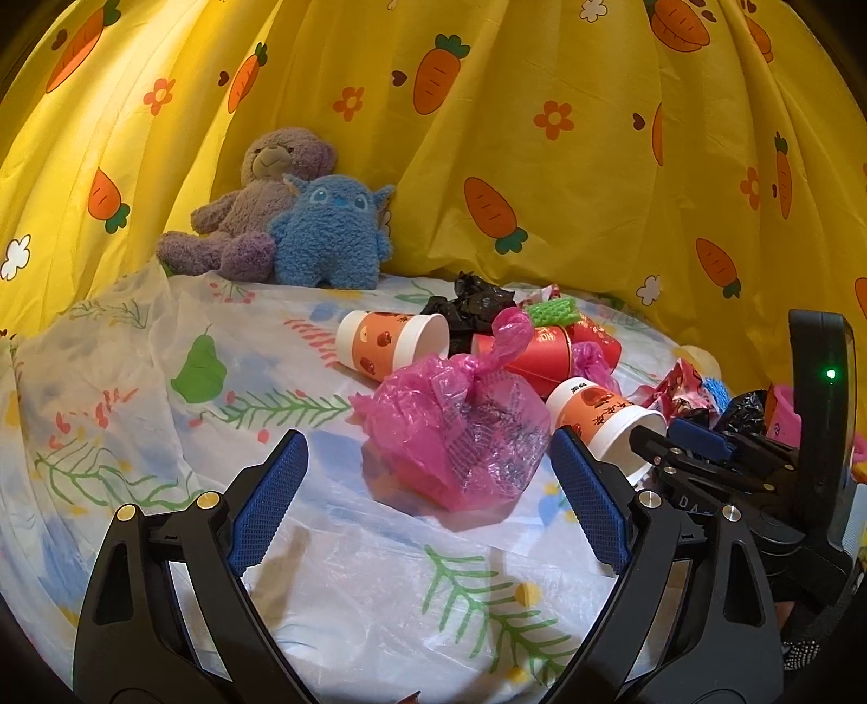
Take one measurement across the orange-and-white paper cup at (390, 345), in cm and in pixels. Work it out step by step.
True size ≈ 9.7 cm
Endpoints: (336, 344), (447, 348)
Size in pixels = √((447 - 336)² + (348 - 344)²) = 111 px
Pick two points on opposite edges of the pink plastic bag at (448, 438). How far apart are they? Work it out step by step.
True size ≈ 9.6 cm
Endpoints: (391, 471), (533, 391)
Size in pixels = √((533 - 391)² + (471 - 391)²) = 163 px
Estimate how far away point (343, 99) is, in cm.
53.5
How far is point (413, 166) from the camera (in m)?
0.483
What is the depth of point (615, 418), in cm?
17.8
